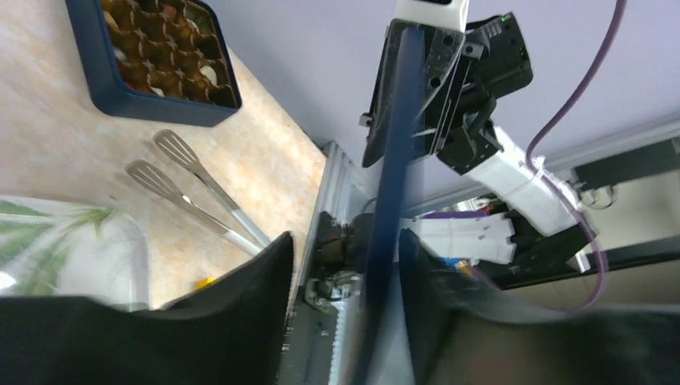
Camera distance of the spot at pixel <390, 289>, in centimetres? Return JSON. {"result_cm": 12.1}
Guess how far the spot at pixel <446, 315> is from the lens. Use centimetres. Return JSON. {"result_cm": 7.3}
Quick one: how much further out is the spot at pixel <450, 116> than the spot at pixel <87, 350>, in centimetres? Return JSON. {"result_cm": 26.5}
For this image, determine the depth of the spot at pixel <152, 225>. Use centimetres. Return JSON. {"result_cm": 41.2}
Which one is more in the foreground, the spot at pixel <546, 187> or the spot at pixel <251, 288>? Return JSON. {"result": "spot at pixel <251, 288>"}
What is the Euclidean distance between the spot at pixel <450, 116> and the spot at pixel <251, 288>, in centimetres? Return JSON. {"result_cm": 25.8}
